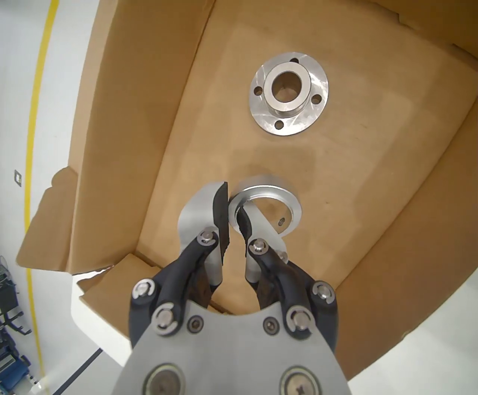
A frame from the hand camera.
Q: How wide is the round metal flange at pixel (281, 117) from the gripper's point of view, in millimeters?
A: Around 55 mm across.
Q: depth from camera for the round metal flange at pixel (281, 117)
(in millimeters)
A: Estimated at 127 mm.
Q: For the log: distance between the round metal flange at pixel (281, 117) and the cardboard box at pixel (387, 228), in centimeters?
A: About 11.5 cm apart.
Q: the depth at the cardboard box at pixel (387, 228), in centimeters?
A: The camera is 13.0 cm from the cardboard box at pixel (387, 228).
